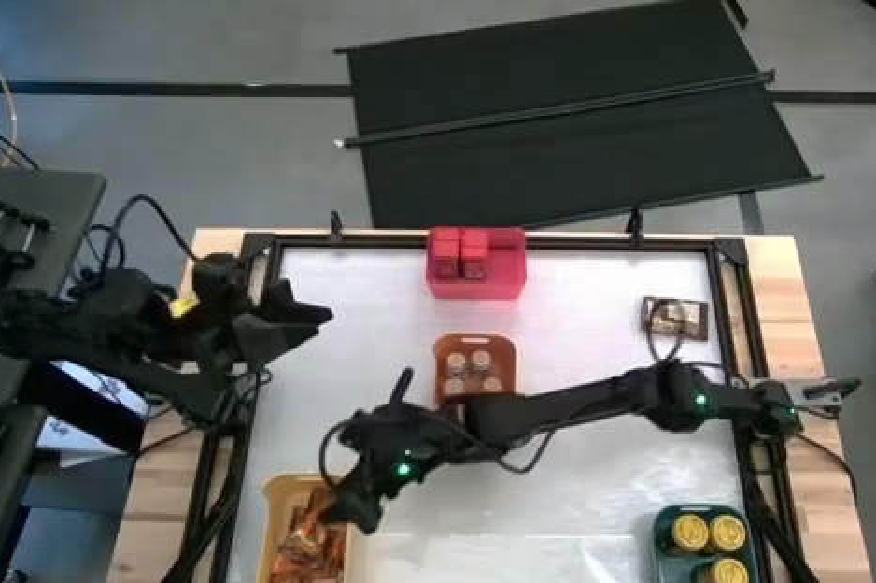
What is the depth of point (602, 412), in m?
0.695
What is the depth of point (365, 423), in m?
0.736
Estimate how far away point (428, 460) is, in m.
0.717
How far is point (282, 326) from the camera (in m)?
0.601
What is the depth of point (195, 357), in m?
0.555
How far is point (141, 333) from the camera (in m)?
0.600
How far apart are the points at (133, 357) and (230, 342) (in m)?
0.183
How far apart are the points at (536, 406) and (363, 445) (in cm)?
21.0
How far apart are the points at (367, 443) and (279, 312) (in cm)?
18.1
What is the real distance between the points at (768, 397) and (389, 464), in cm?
57.5
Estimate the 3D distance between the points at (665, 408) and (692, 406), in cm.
5.0
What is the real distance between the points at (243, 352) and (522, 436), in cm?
31.5
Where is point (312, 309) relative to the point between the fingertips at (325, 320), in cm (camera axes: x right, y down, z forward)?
-1.9, -1.3, 1.9
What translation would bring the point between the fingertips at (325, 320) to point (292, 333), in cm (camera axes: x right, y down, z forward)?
-2.8, 1.4, -2.3
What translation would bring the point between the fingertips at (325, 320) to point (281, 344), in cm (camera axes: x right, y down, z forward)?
-4.1, 2.5, -1.9
